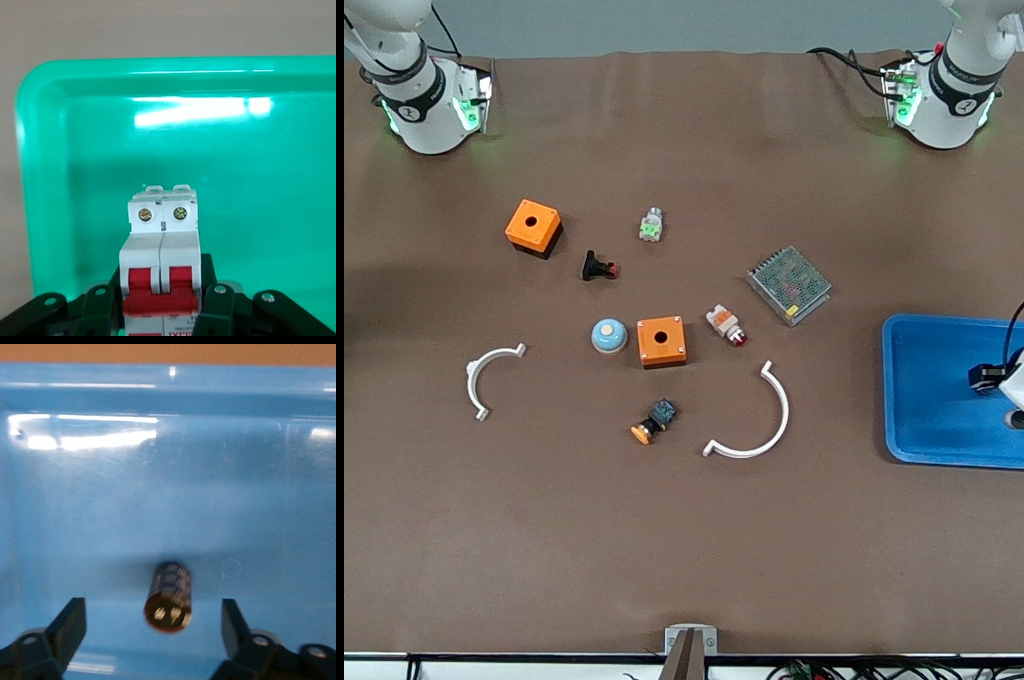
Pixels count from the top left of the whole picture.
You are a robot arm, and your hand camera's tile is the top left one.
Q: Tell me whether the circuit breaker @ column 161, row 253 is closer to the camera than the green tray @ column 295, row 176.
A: yes
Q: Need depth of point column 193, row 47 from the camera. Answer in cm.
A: 23.3 cm
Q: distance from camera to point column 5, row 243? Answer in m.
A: 0.253 m
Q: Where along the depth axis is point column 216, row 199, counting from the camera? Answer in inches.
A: 9.7 in
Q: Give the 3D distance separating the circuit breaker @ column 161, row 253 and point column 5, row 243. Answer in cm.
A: 20.0 cm
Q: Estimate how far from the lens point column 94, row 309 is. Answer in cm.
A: 10.4 cm
